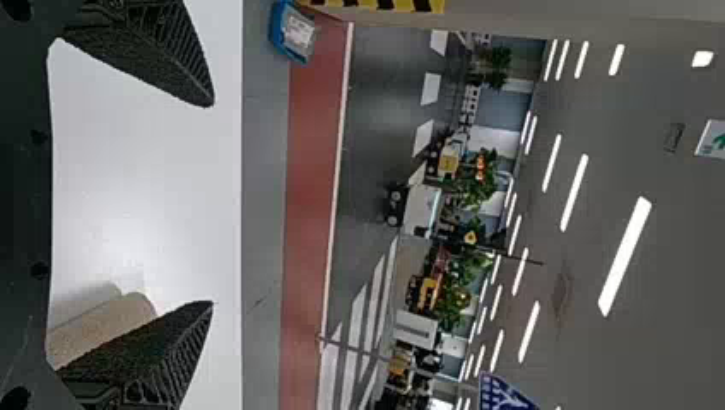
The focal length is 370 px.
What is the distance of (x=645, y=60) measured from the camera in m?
4.204

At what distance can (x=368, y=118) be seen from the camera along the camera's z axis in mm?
3728

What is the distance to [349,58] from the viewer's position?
114.16 inches

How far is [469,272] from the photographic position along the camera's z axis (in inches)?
527.03

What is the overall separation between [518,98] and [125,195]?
15.454m

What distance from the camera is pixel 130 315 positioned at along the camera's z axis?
0.348m

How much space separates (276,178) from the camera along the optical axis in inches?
86.71

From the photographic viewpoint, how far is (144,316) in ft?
1.179

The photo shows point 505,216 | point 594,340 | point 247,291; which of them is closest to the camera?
point 247,291

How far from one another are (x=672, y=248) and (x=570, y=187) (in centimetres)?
350.9

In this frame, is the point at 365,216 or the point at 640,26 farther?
the point at 365,216

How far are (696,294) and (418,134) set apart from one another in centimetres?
491.0

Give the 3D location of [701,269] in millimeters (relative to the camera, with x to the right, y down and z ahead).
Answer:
(2317, 449, 2505)

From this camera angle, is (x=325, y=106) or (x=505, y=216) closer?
(x=325, y=106)

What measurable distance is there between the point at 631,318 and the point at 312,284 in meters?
2.856

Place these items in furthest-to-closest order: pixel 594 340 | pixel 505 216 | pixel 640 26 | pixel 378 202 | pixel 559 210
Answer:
1. pixel 505 216
2. pixel 559 210
3. pixel 378 202
4. pixel 594 340
5. pixel 640 26

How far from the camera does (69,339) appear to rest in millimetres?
310

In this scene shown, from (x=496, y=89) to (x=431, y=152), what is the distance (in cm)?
693.7

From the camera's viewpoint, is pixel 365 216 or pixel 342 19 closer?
pixel 342 19

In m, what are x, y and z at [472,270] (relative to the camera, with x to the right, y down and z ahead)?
(4.058, 2.486, 13.652)

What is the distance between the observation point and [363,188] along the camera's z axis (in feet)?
13.440

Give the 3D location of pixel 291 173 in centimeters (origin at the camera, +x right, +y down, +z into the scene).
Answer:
(-45.7, -19.4, 238.1)

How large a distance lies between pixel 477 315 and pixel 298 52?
1479.2 cm
